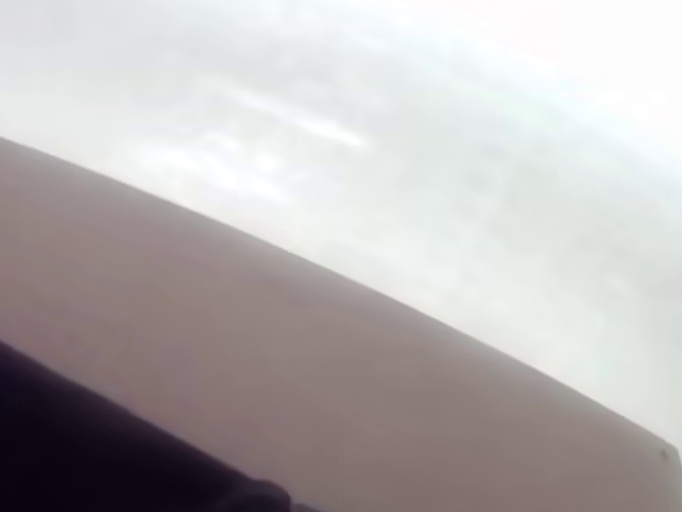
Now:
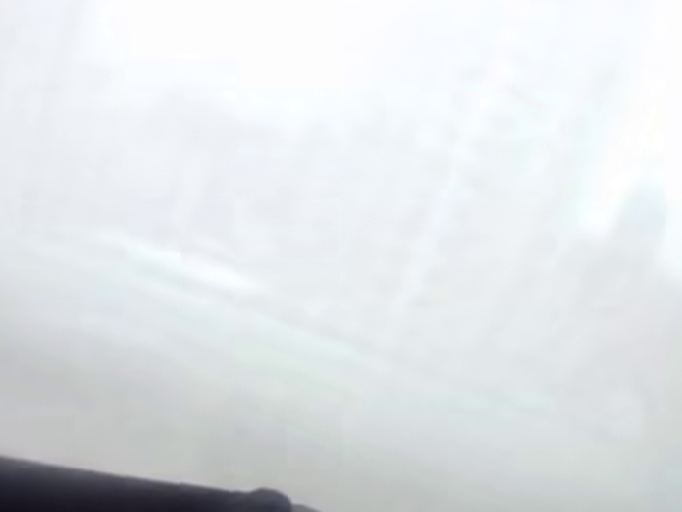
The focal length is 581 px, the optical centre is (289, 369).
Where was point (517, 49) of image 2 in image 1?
out of view
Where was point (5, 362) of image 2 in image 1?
[128, 27]
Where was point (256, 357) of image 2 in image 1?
[471, 12]
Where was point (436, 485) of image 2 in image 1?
[669, 222]
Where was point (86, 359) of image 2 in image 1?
[241, 10]
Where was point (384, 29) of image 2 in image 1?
out of view
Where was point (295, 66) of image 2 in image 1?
out of view
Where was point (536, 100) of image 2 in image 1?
out of view
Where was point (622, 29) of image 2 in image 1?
out of view
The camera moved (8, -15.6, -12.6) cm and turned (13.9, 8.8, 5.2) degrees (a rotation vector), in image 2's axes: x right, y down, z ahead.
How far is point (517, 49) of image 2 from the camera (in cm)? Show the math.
Match in image 1: out of view, so can't triangulate
Estimated depth ≈ 39.0 cm
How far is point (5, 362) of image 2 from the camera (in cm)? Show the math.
Match in image 1: (128, 27)
Lens distortion: too large to triangulate
Estimated depth ≈ 55.4 cm
